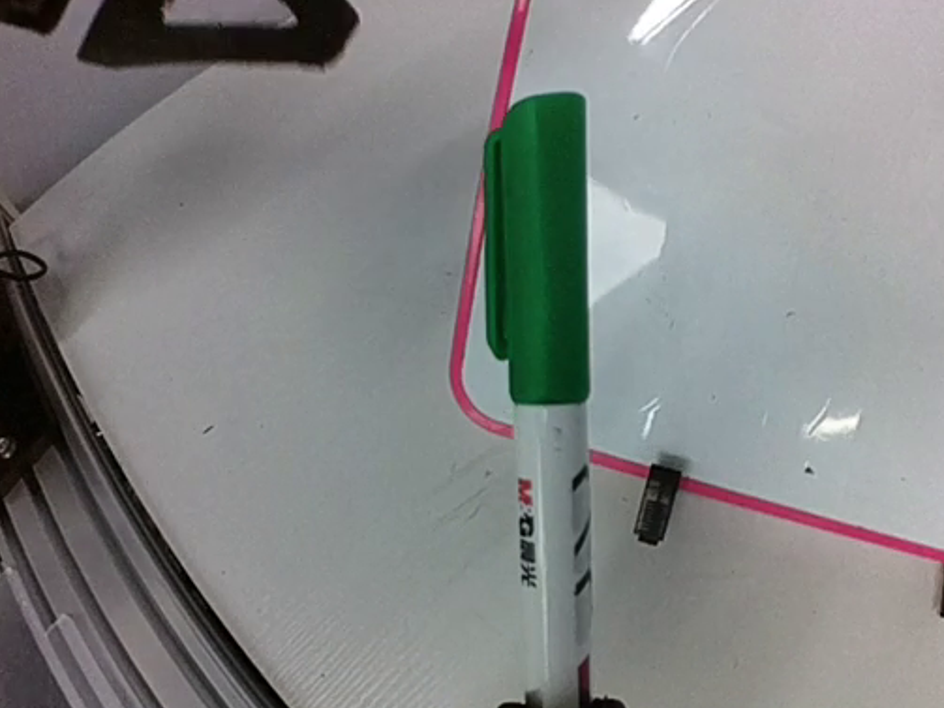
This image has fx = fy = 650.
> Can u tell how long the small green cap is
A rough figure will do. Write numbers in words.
Four centimetres
